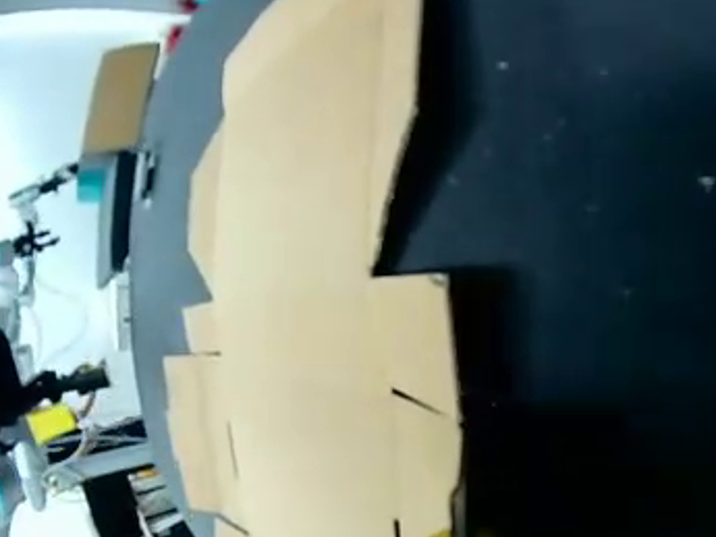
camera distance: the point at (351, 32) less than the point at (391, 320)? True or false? false
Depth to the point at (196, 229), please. ~32.0 cm
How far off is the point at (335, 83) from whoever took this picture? ~18.2 cm
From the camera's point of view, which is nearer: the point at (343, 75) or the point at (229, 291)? the point at (343, 75)
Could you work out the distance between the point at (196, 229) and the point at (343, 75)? ~18.9 cm
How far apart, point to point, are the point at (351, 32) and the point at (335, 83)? ~2.6 cm
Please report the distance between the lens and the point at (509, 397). ~10.9 cm
